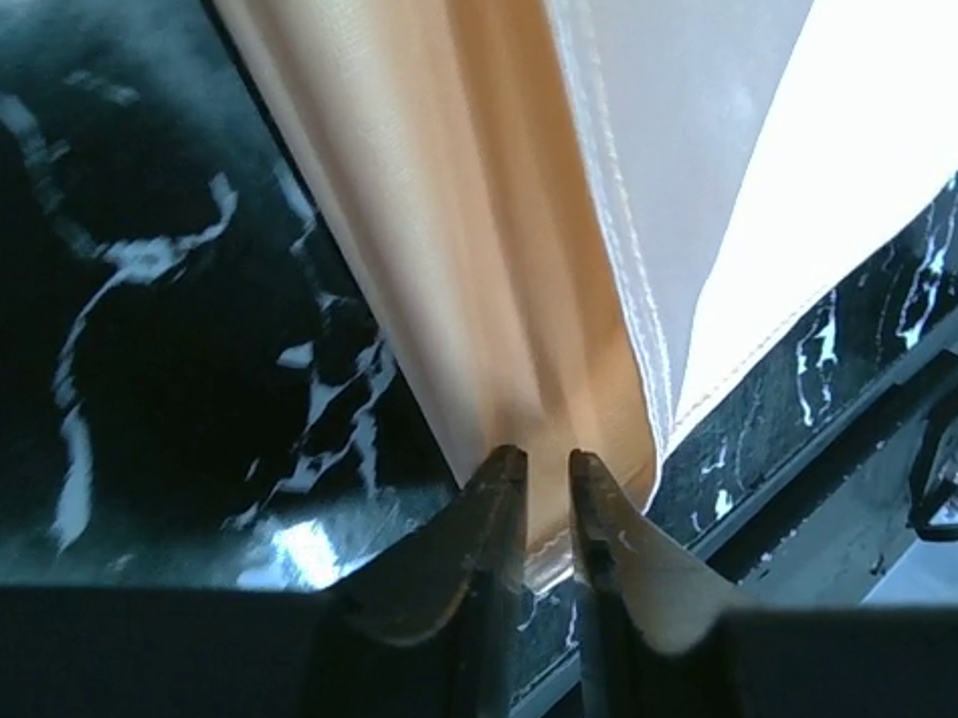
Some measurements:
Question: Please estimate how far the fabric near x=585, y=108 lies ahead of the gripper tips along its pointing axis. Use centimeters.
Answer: Roughly 3.4 cm ahead of the tips.

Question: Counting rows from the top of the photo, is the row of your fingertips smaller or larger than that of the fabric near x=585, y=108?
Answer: The row number is larger for the fingertips.

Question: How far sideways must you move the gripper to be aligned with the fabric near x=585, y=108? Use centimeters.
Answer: Roughly 0.7 cm right for the fabric near x=585, y=108.

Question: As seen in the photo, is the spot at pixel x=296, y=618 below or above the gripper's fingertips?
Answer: The spot at pixel x=296, y=618 appears below the gripper's fingertips in the photo.

